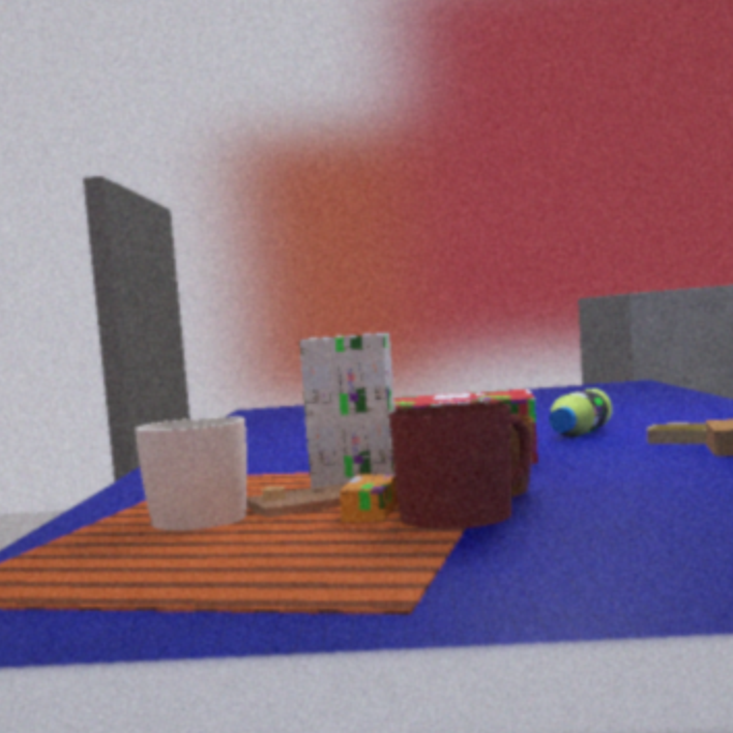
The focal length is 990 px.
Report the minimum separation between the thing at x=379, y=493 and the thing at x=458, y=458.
about 1.0 cm

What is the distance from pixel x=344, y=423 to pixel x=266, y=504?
about 14.1 cm

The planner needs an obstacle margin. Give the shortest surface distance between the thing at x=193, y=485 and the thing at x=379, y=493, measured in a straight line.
about 9.0 cm

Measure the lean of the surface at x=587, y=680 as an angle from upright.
about 90°

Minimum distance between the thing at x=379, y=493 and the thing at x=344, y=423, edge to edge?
about 9.5 cm

